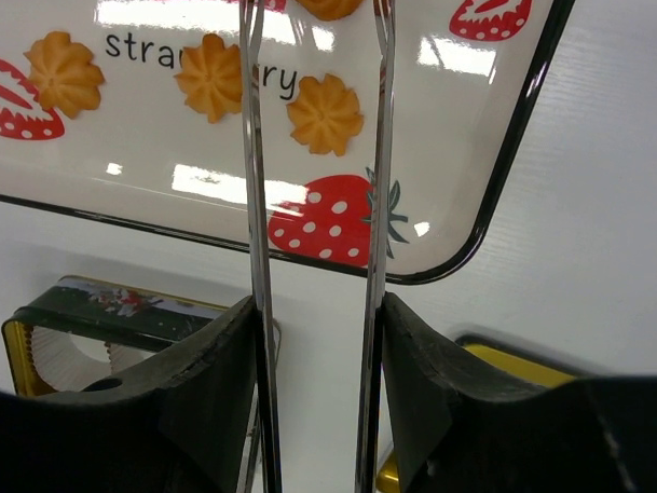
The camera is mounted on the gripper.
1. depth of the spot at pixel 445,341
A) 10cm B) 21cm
A
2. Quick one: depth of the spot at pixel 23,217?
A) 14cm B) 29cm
B
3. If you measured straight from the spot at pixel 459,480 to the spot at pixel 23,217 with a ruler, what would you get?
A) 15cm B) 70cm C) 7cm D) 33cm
D
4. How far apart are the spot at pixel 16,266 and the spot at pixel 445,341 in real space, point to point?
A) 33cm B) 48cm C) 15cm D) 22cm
A
